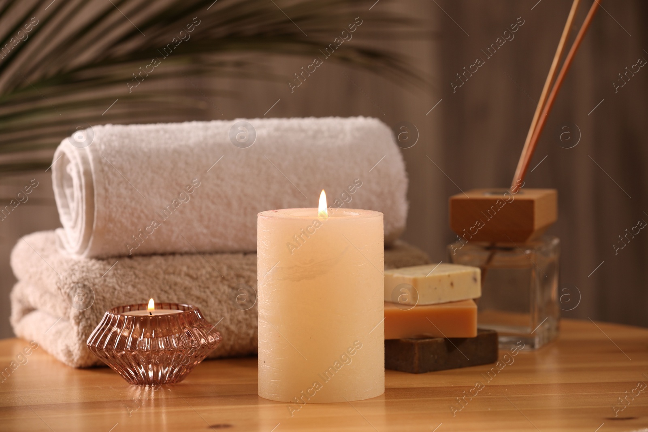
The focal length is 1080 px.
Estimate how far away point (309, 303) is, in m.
0.573
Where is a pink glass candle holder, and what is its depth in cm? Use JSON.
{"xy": [153, 342], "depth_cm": 60.0}
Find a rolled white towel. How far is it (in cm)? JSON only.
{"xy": [218, 182], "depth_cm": 67.7}
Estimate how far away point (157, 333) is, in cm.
60.2
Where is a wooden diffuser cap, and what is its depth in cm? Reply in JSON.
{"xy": [502, 214], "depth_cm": 68.1}
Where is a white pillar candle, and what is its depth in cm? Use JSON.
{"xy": [319, 306], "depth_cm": 57.3}
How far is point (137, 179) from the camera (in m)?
0.660
